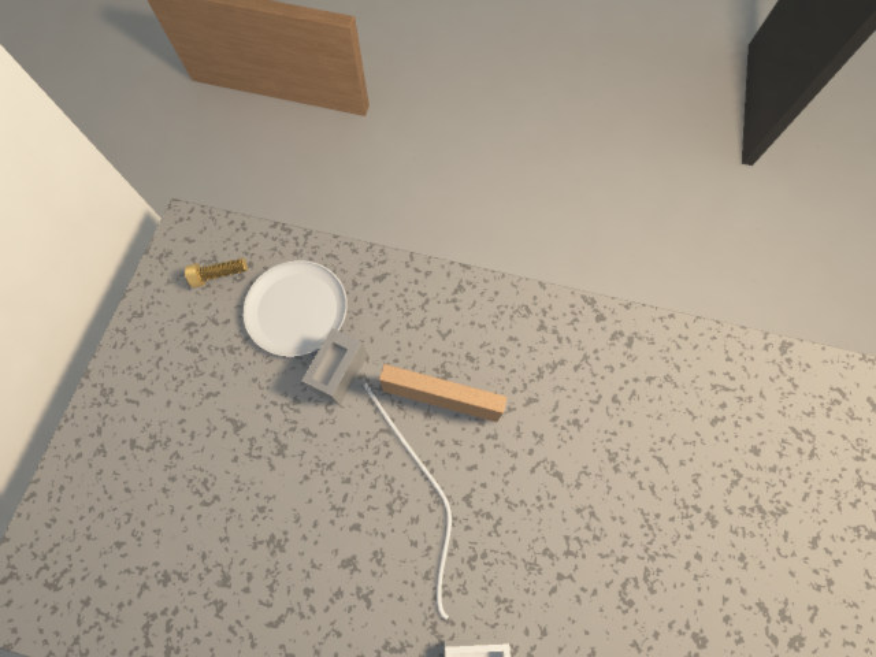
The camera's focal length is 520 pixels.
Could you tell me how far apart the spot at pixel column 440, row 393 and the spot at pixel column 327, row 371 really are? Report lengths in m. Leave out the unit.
0.142
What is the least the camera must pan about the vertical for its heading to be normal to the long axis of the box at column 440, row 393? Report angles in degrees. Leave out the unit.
15
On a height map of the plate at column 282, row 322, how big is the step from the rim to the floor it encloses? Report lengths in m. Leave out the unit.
0.011
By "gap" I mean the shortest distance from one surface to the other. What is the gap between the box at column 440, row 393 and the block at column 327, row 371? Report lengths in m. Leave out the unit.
0.038
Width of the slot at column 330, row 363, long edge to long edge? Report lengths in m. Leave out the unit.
0.021
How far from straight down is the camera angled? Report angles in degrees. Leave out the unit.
20
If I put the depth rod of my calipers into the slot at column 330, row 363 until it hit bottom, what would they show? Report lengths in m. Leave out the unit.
0.017
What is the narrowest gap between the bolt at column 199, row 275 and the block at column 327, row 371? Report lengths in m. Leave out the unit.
0.161
